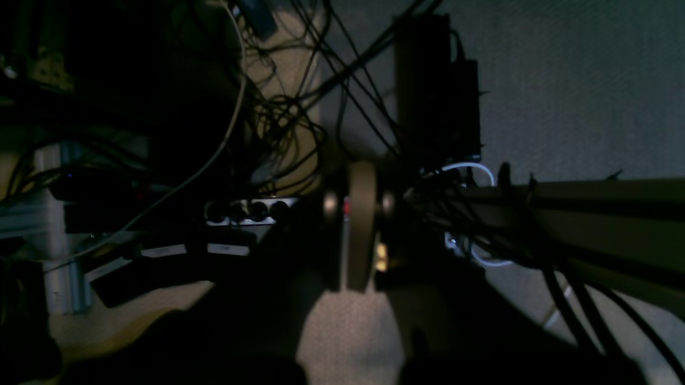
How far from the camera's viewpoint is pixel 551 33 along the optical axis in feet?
2.079

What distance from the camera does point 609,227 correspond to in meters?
0.158

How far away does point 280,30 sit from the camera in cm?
66.9

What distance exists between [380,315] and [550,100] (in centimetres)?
58.7

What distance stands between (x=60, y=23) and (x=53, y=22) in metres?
0.014

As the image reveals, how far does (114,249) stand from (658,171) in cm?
114.8

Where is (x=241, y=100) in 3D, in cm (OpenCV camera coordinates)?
(-20.6, -18.9, 64.5)

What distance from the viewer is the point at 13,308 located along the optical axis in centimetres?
61.1

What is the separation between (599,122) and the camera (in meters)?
0.619

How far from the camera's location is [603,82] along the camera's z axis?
0.617 meters

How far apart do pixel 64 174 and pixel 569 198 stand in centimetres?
79.3

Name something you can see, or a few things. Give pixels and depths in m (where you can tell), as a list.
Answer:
- pale grey metal frame profile (620, 213): 0.150 m
- black cables (349, 73)

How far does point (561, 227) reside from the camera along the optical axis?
0.631ft

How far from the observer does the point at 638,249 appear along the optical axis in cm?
14.4

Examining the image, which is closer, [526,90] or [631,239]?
[631,239]

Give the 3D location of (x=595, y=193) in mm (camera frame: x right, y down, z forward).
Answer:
(145, 1, 169)

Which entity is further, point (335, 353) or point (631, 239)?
point (335, 353)
